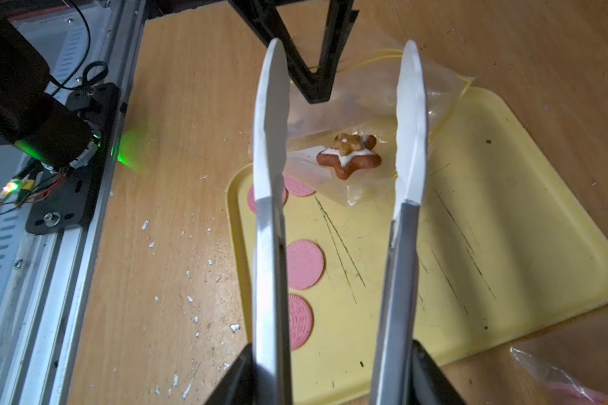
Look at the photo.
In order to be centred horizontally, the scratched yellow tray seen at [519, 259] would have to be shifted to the left.
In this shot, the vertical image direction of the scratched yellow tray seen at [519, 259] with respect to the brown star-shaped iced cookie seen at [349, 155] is down.
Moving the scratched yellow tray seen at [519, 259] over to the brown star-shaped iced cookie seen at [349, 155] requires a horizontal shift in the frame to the left.
